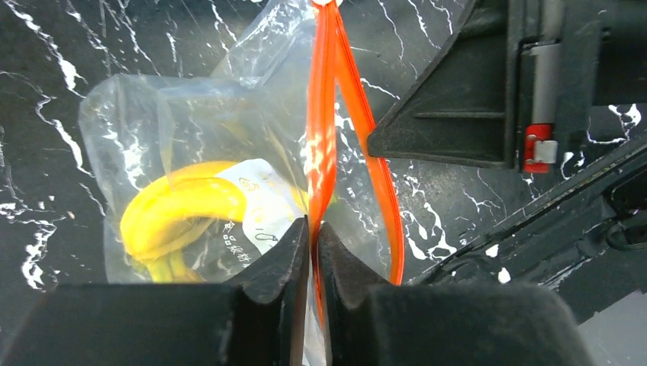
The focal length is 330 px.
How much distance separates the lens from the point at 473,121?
15.6cm

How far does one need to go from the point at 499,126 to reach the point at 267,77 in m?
0.222

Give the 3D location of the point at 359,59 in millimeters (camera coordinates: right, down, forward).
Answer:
(40, -122, 316)

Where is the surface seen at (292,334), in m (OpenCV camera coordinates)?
(-0.006, 0.037, 0.083)

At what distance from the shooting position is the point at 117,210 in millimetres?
312

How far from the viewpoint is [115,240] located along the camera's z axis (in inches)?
12.35

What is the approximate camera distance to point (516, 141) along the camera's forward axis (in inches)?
5.36

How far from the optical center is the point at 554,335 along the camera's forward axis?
3.1 cm

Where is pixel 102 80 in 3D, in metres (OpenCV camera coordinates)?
(-0.202, -0.100, 0.307)

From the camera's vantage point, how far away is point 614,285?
33.4cm

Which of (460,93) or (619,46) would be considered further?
(460,93)

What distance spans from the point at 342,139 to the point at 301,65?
7.9cm

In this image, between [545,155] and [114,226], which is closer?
[545,155]

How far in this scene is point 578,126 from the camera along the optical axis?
4.61 inches

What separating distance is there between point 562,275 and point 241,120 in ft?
1.166

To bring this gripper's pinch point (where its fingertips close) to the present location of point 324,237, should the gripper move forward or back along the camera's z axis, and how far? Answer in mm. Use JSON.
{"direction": "back", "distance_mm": 29}

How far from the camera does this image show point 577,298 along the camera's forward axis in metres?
0.333

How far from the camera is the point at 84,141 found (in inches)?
12.14

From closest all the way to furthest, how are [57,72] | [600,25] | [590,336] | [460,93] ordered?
[600,25], [460,93], [57,72], [590,336]

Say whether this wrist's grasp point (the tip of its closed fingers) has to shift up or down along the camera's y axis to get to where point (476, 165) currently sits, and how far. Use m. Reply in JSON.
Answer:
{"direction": "up", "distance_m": 0.028}

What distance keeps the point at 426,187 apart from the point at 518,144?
192 mm

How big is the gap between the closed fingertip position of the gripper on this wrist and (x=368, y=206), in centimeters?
18.0

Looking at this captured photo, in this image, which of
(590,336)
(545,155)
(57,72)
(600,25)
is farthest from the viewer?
(590,336)

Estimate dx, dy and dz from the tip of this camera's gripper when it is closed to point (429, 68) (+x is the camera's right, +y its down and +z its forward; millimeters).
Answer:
(55, -75, 6)

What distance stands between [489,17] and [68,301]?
158mm

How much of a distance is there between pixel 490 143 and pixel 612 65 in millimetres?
50

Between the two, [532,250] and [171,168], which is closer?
[171,168]
